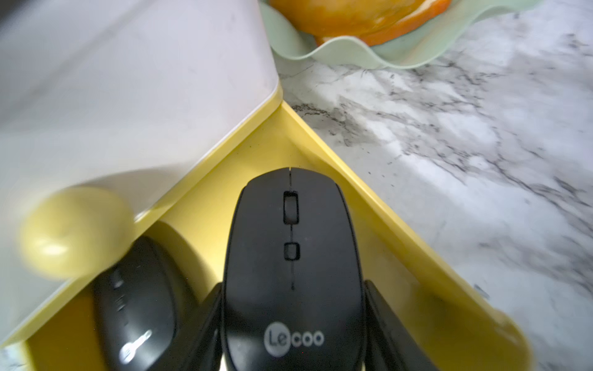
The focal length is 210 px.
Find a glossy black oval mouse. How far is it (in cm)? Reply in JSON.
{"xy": [293, 325], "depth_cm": 7.2}
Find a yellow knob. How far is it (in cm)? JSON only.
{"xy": [77, 233], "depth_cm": 6.3}
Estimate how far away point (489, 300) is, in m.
0.131
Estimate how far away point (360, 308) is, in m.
0.076
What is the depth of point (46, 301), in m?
0.085
